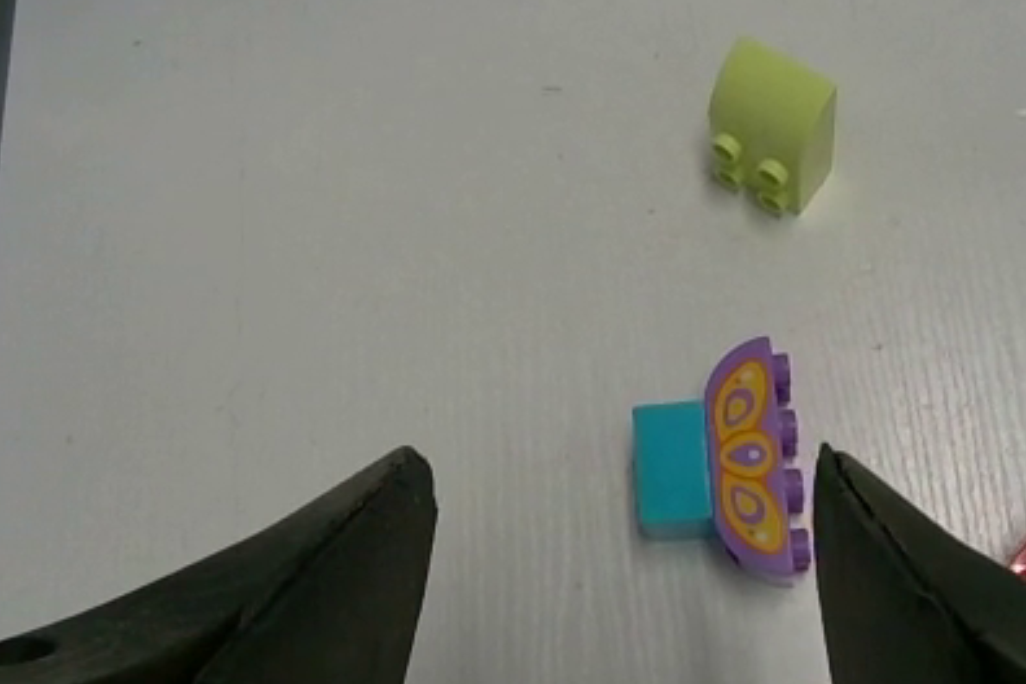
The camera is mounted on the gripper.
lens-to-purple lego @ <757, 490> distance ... 10 in
